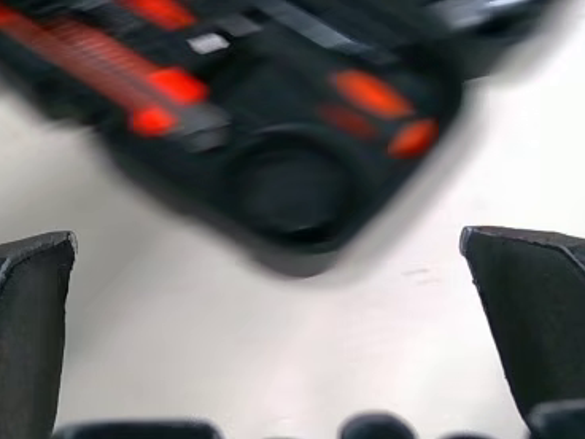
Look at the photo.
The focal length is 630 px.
What depth would a depth sensor at the camera report for the case at [282, 196], in centimeters? Tell me briefly. Answer: Maybe 25.6 cm.
What depth would a depth sensor at the camera report for point [35, 104], in centimeters? Tell me briefly. Answer: Maybe 26.8 cm.
What depth would a depth sensor at the camera report for point [5, 153], in centimeters? Tell me briefly. Answer: Maybe 26.7 cm.
What depth would a depth sensor at the camera report for point [414, 215], in centimeters? Tell me briefly. Answer: Maybe 28.5 cm.
